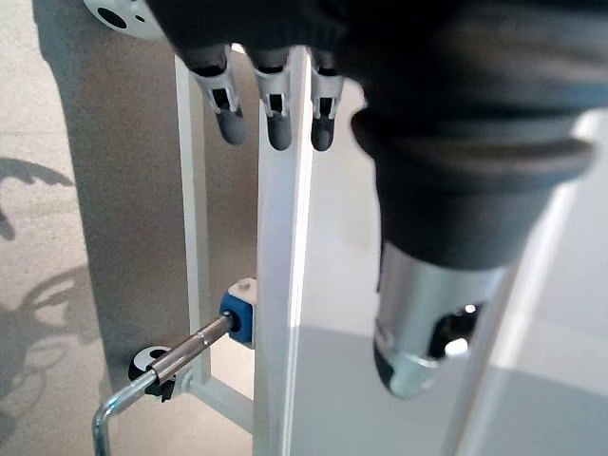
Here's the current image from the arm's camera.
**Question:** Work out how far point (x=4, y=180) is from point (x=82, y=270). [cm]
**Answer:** 18 centimeters

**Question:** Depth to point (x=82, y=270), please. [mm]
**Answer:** 540 millimeters

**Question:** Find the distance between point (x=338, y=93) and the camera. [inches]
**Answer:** 6 inches

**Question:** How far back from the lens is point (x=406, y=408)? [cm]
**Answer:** 19 centimeters

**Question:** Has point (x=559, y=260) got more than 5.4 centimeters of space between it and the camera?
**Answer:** Yes

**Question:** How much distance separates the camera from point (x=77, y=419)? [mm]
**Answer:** 598 millimeters

